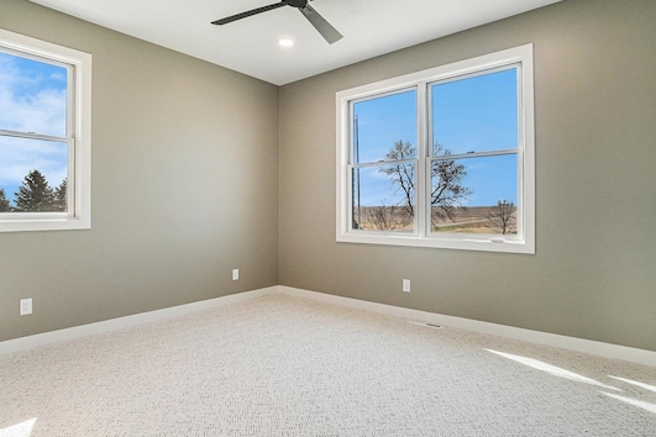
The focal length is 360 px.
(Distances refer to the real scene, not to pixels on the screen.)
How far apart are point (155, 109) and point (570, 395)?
13.9ft

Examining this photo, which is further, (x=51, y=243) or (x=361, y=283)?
(x=361, y=283)

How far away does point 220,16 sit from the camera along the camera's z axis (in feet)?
10.5

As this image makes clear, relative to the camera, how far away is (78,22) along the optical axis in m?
3.17

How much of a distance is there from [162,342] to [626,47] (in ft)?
14.4

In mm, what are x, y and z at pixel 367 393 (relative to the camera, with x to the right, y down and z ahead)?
(245, 1085, 2228)

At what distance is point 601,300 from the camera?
2793 millimetres

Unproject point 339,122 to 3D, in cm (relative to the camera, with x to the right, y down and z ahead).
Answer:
(14, -119, 441)

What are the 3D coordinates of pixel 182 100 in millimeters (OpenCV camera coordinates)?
(-1620, -1312, 3942)

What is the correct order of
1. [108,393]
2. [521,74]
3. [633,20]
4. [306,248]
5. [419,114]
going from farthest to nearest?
[306,248]
[419,114]
[521,74]
[633,20]
[108,393]

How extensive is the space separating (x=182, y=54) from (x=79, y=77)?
3.60 ft

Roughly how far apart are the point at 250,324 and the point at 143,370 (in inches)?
47.2

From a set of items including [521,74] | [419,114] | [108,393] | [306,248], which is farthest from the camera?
[306,248]

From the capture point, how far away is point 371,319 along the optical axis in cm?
380

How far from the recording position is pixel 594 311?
2817 mm

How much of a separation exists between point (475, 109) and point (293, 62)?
2111 mm

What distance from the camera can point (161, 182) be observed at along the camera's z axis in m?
3.78

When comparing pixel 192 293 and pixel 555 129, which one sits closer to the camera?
pixel 555 129

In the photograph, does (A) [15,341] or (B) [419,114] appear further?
(B) [419,114]

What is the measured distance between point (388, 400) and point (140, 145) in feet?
10.7

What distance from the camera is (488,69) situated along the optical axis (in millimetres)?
3404

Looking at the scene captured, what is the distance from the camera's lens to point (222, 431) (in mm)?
1824

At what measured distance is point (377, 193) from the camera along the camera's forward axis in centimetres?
428
